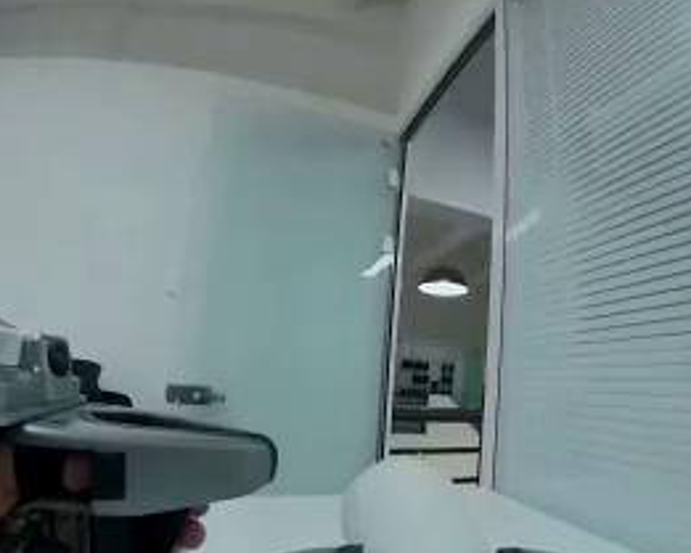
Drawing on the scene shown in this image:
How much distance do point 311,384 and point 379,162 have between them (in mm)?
1042

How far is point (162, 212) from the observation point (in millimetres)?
1612

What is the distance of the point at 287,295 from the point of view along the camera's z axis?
164.3 cm

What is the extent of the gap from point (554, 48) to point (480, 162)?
1.298 m

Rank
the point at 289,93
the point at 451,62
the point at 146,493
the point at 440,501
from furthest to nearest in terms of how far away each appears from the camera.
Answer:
the point at 289,93
the point at 451,62
the point at 146,493
the point at 440,501

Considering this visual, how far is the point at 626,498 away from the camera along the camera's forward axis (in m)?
0.446

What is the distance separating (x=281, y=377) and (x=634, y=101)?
1434mm

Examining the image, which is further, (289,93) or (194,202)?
(289,93)

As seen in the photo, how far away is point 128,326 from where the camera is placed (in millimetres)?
1494

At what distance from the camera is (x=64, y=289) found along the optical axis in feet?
4.852

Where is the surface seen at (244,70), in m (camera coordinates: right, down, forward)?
(-0.503, -1.001, 1.924)

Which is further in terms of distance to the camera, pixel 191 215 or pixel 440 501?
pixel 191 215

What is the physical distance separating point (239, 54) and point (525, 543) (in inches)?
88.30

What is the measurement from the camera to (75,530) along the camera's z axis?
0.154 m

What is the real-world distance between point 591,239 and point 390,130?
143.8cm

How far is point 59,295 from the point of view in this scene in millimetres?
1472

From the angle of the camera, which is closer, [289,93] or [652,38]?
[652,38]

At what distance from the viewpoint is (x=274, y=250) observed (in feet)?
5.474

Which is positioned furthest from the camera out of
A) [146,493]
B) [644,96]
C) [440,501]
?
[644,96]

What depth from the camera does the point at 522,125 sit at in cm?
91.7

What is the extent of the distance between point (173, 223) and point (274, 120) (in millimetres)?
620

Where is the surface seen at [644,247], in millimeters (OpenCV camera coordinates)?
(457, -63, 520)

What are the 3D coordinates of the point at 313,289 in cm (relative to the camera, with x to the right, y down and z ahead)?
(-13.1, 5.2, 167.1)
